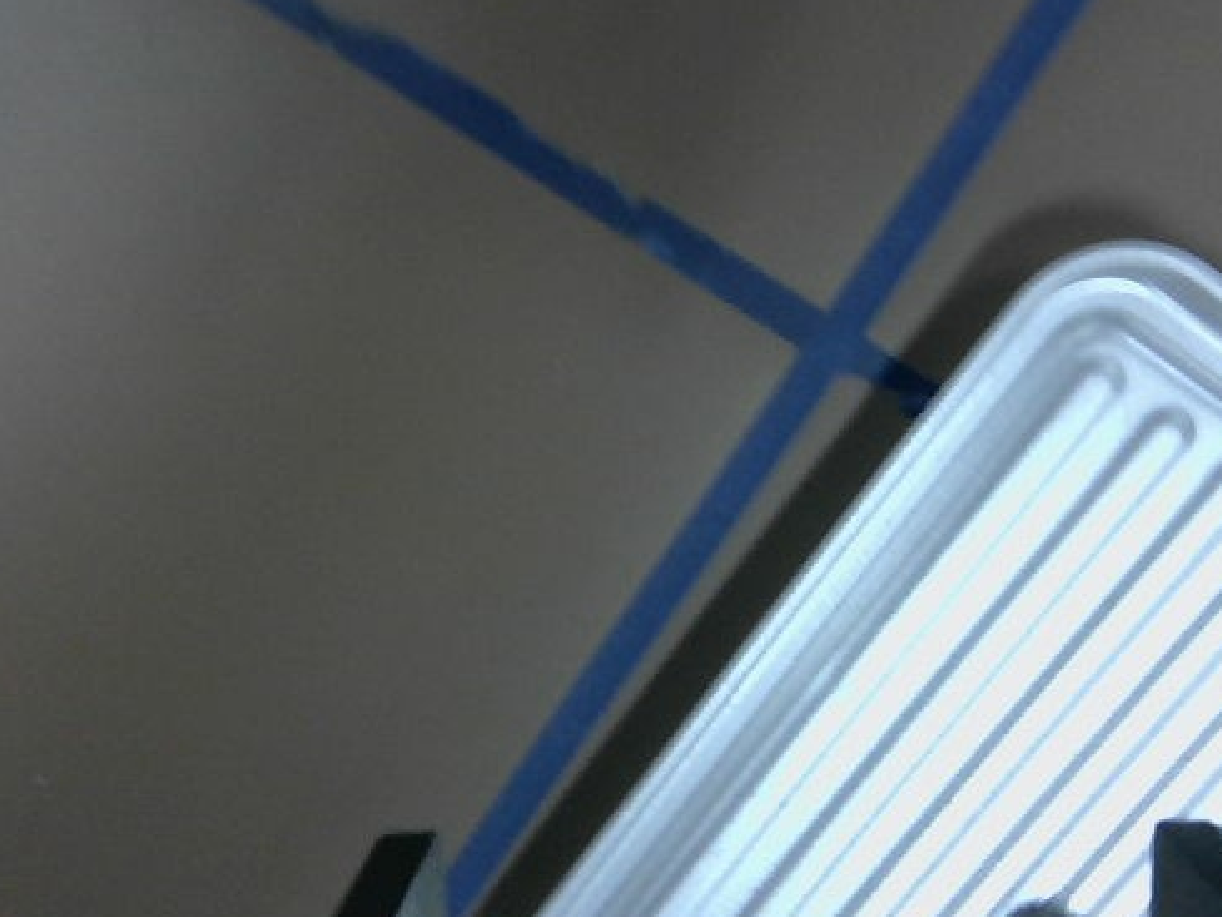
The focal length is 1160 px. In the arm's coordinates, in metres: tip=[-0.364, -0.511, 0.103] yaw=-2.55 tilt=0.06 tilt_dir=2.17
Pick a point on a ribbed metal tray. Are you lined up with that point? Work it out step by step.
Ribbed metal tray: at (1163, 572)
Going straight down, the gripper lands at: (755, 603)
Error right in the image ≈ 0.092 m
Error up in the image ≈ 0.007 m
Image right, in the arm's axes = (cos(yaw), sin(yaw)) = (cos(-2.55), sin(-2.55)) = (-0.830, -0.558)
Image up, in the arm's axes = (-sin(yaw), cos(yaw)) = (0.558, -0.830)
Move = error right × image right + error up × image up = 0.092 × (-0.830, -0.558) + 0.007 × (0.558, -0.830) = (-0.072, -0.057) m
Goal = tip + move = (-0.364, -0.511) + (-0.072, -0.057) = (-0.436, -0.568) m
Distance to move = √((-0.072)² + (-0.057)²) = 0.092 m
Lined up (within 0.02 m)? 0.092 ≥ 0.02, so no
